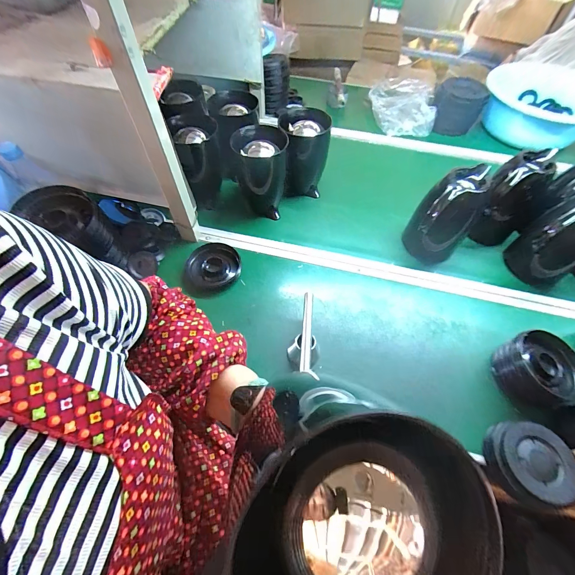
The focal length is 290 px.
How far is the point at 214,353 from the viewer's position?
0.340m

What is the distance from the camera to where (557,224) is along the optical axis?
0.567 m

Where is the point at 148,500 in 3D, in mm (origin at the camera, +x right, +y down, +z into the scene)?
(-114, 176, 242)

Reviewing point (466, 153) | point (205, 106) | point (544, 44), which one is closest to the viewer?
point (205, 106)

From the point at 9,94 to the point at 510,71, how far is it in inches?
56.95

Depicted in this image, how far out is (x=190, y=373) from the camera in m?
0.326

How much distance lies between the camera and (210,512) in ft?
1.159

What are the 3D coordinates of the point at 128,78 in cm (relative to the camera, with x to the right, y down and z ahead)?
(-23.1, -30.4, 42.6)

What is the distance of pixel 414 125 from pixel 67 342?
44.88 inches

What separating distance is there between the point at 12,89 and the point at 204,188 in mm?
378

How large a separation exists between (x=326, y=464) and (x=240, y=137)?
2.236 feet

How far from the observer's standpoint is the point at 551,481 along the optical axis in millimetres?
448

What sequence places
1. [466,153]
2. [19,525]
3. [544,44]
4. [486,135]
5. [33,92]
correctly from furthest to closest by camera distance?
[544,44], [486,135], [466,153], [33,92], [19,525]

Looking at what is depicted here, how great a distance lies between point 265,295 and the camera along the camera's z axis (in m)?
0.655

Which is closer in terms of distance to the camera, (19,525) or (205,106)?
(19,525)

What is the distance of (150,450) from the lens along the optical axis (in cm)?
25.1

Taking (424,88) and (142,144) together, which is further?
(424,88)

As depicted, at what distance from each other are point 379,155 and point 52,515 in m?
1.086

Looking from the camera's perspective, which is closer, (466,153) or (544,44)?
(466,153)

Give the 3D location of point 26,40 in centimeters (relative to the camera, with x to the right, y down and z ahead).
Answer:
(-51.5, -48.7, 57.7)

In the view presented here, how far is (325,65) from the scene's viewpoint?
1589 mm

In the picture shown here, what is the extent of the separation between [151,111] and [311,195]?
45.1 cm

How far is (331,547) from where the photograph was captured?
0.514ft
